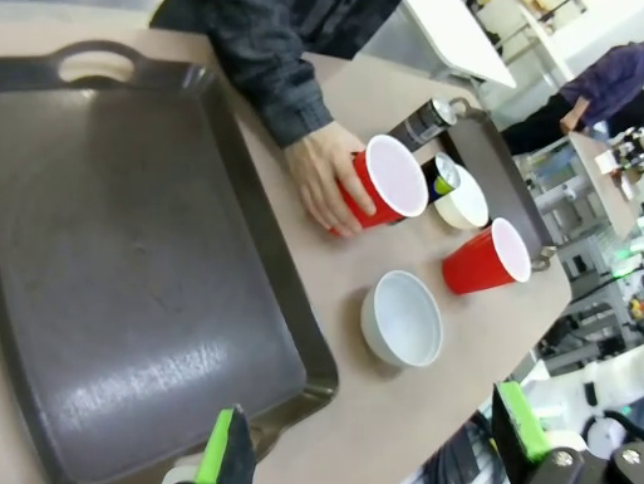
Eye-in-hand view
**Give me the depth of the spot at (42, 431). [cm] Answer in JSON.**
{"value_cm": 26.3}

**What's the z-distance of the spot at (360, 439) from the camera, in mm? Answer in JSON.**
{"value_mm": 492}

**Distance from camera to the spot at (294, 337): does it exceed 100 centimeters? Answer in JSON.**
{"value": false}

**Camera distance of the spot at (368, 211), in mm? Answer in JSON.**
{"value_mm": 511}

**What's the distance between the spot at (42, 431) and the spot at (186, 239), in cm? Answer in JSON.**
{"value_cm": 21.6}

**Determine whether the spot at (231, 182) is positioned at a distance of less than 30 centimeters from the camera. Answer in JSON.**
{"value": false}

